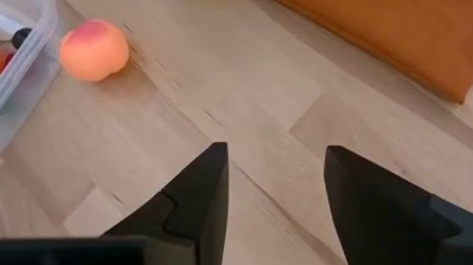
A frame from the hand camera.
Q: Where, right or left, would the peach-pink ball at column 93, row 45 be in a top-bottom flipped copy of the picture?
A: left
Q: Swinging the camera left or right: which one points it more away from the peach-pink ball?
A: right
